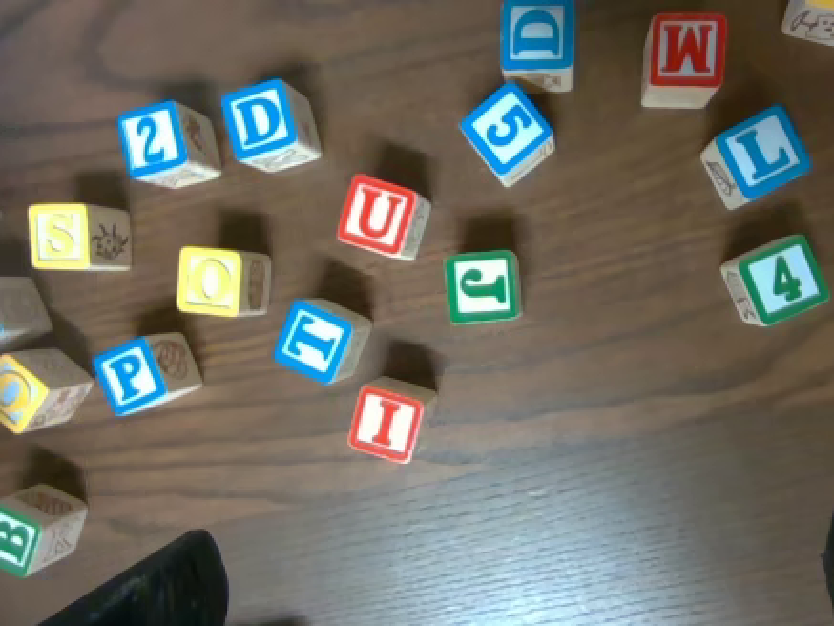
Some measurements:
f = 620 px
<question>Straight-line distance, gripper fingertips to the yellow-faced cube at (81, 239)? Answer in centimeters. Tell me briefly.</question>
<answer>From the end effector fingertips to the yellow-faced cube at (81, 239) it is 28.7 cm.</answer>
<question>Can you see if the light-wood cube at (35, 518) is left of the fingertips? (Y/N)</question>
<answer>Y</answer>
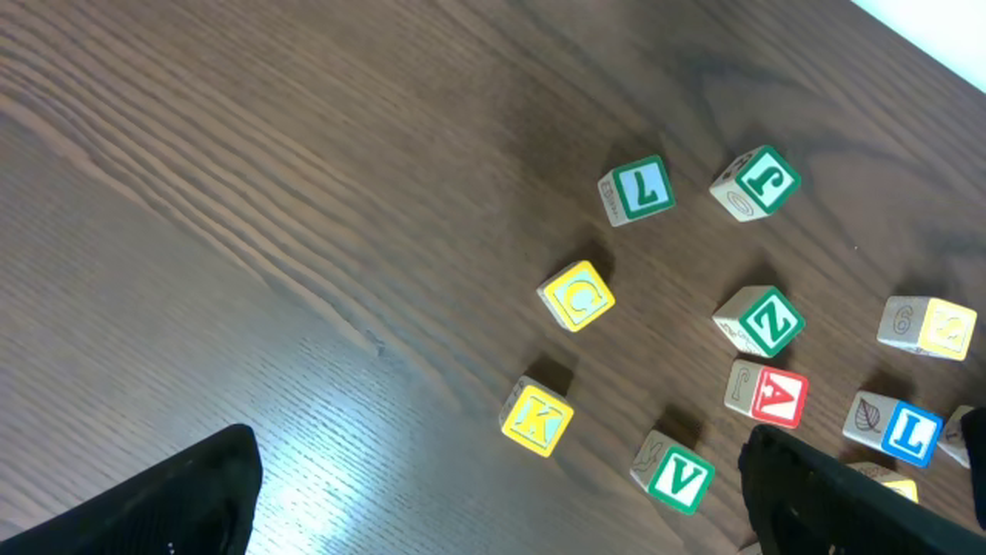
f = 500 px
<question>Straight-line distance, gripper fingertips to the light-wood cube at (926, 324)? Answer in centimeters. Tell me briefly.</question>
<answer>From the end effector fingertips to the light-wood cube at (926, 324) it is 31.5 cm.</answer>
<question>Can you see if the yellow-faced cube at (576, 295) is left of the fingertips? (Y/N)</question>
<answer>N</answer>
